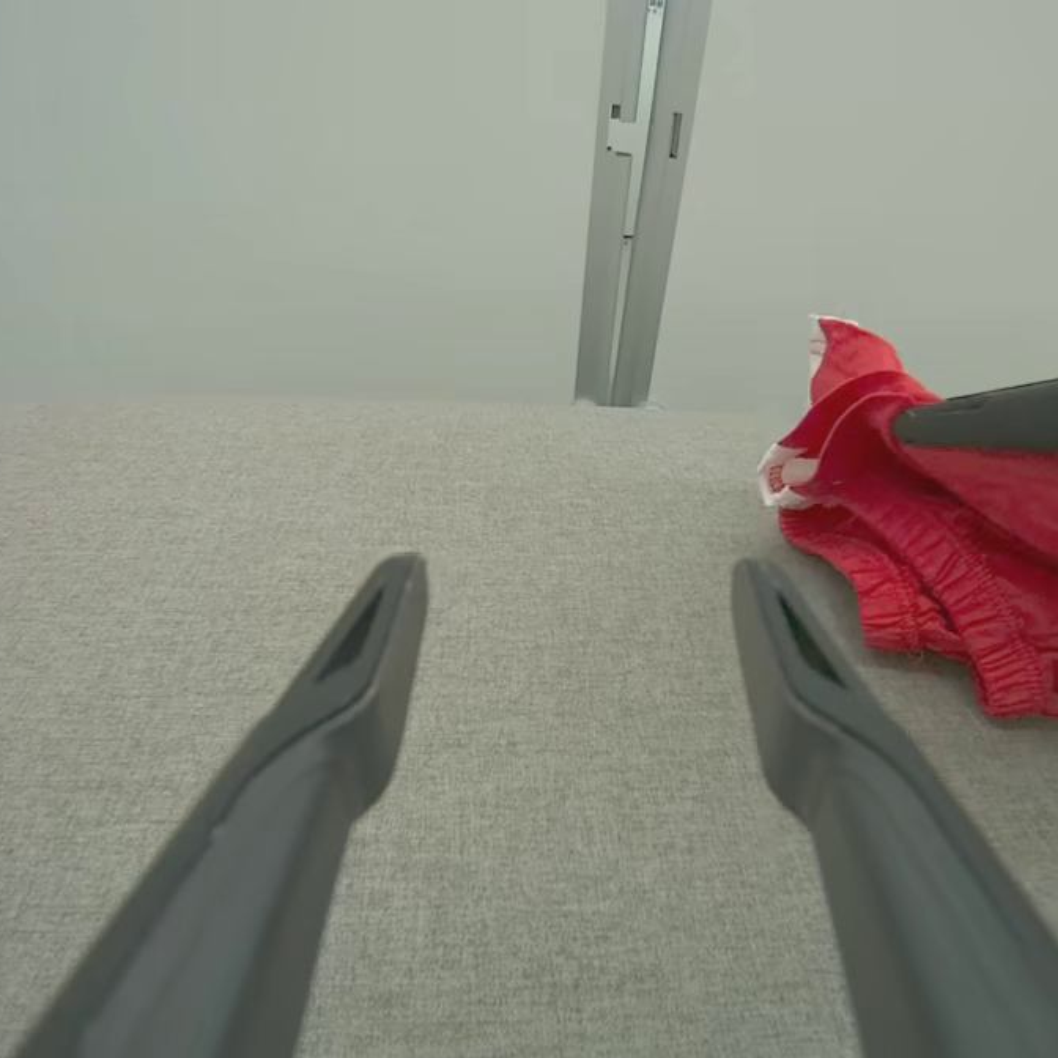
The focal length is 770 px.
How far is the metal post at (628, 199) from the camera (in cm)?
69.1
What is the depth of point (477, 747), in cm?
23.0
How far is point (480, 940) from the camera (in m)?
0.186
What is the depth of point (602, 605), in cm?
28.6
